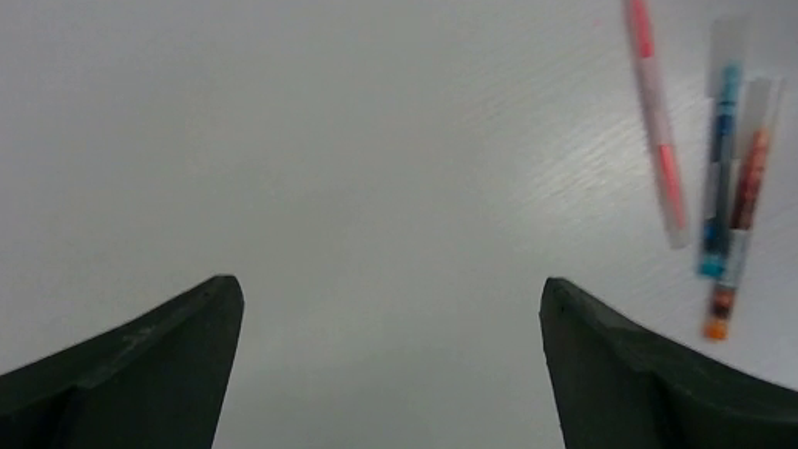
[request] How far to the side of the end effector does the blue pen at 732,30 lie?
A: left by 178 millimeters
B: right by 178 millimeters
[reply] B
[request] sideways offset the red pen at 639,20 vs gripper
A: left by 130 millimeters
B: right by 130 millimeters
[reply] B
[request] What distance is the red pen at 639,20 from the camera at?
A: 230 millimeters
B: 327 millimeters
[reply] B
